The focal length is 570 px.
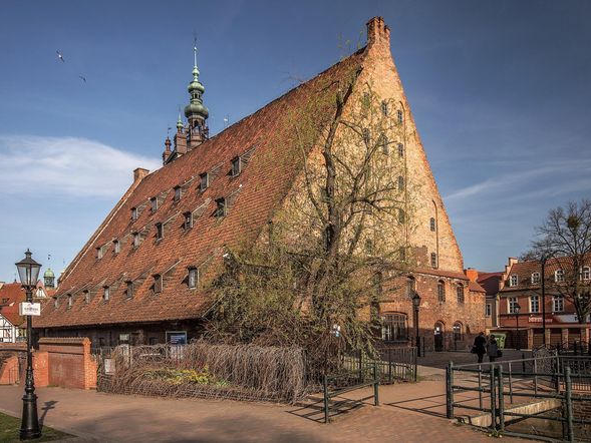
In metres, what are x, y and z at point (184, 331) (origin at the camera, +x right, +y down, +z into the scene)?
(-4.14, 4.08, 21.24)

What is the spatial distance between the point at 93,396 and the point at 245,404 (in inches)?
252

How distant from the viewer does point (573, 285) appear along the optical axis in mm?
37792

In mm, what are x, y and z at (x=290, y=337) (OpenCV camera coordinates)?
(-143, 3306, 16283)

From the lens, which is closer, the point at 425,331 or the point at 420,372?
the point at 420,372

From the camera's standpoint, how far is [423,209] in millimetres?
30072

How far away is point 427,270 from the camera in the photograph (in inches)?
1162

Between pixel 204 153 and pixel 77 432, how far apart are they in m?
25.0

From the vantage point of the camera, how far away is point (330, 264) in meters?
17.3

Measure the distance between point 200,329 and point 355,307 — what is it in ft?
21.2

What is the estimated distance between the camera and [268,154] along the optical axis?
981 inches

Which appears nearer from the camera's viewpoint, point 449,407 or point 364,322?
point 449,407

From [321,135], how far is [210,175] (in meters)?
10.1

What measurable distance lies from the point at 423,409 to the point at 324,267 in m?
5.59

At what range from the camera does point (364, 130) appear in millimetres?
19341

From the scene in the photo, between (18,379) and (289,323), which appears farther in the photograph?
(18,379)

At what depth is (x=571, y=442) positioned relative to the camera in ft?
32.1

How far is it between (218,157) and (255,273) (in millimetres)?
15194

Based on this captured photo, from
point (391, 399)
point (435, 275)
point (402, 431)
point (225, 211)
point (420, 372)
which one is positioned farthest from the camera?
point (435, 275)

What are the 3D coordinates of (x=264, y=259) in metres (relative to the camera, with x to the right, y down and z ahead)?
(-1.00, 1.20, 18.29)

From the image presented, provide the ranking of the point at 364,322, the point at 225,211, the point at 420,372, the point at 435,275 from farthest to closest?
the point at 435,275
the point at 225,211
the point at 420,372
the point at 364,322

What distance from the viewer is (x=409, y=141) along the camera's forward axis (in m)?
30.0

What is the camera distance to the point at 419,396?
1509 cm
